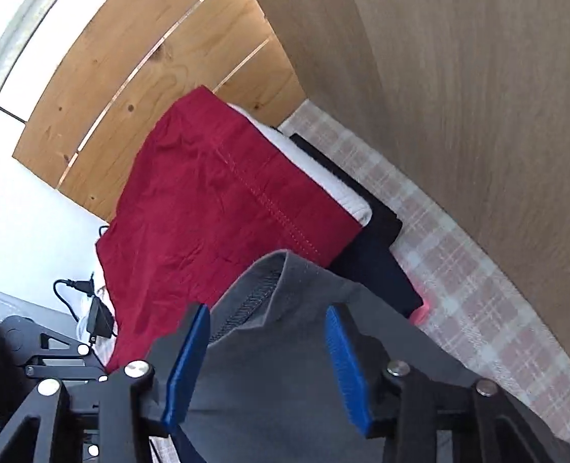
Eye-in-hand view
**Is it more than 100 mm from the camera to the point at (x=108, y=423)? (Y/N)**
N

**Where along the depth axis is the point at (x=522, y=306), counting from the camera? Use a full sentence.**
The distance between the lens and the point at (x=522, y=306) is 159 mm.

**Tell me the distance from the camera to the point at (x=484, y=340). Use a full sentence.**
From the viewpoint of this photo, the point at (x=484, y=340) is 166 mm away.

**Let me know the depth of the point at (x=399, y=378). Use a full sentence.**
As far as I can tell, the point at (x=399, y=378) is 73 mm from the camera.

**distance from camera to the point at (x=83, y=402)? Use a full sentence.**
In this image, the depth of the point at (x=83, y=402) is roughly 60 mm.

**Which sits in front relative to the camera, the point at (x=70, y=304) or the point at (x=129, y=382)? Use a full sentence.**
Between the point at (x=70, y=304) and the point at (x=129, y=382), the one closer to the camera is the point at (x=129, y=382).

